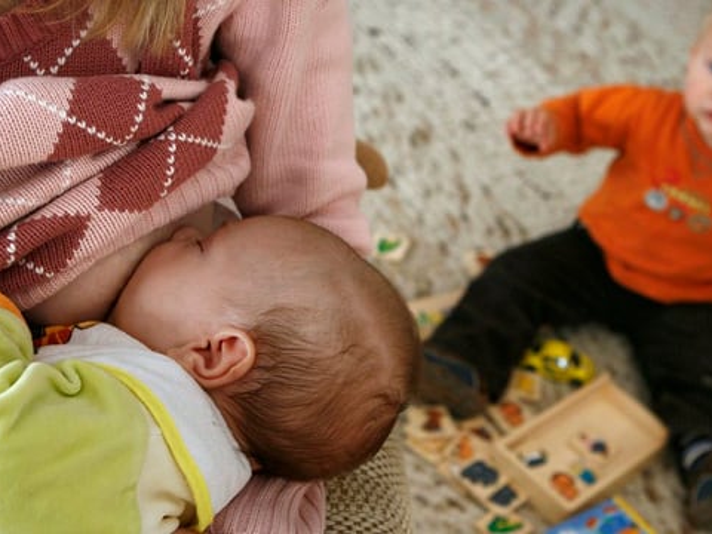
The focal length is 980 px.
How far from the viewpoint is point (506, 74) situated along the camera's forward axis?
2.00m

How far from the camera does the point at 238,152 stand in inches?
33.4

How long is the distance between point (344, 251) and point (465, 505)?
690mm

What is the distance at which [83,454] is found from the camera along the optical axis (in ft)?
2.05

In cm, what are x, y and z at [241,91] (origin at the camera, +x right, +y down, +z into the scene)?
(-10, -16, 87)

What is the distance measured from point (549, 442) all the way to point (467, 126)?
69cm

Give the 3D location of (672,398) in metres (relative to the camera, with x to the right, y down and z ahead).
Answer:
(0.49, 0.20, 1.50)

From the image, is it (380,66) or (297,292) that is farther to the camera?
(380,66)

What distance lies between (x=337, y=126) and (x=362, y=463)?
0.30 m

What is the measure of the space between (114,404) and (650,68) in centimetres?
172

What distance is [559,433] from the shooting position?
1452 mm

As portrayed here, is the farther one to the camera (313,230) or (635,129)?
(635,129)

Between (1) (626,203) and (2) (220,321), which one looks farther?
(1) (626,203)

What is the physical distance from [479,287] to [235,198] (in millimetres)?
731

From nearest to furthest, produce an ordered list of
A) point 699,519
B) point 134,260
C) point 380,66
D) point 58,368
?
point 58,368
point 134,260
point 699,519
point 380,66

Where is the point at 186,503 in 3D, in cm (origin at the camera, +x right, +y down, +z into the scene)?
(-12, 17, 70)

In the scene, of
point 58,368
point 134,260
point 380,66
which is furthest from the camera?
point 380,66

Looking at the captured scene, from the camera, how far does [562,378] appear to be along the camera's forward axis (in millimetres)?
1552

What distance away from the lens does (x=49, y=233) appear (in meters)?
0.70

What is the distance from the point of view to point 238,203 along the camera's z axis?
93cm

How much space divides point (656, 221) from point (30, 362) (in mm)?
1105

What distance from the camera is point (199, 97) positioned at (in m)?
0.80

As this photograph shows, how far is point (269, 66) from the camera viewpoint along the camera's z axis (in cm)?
84
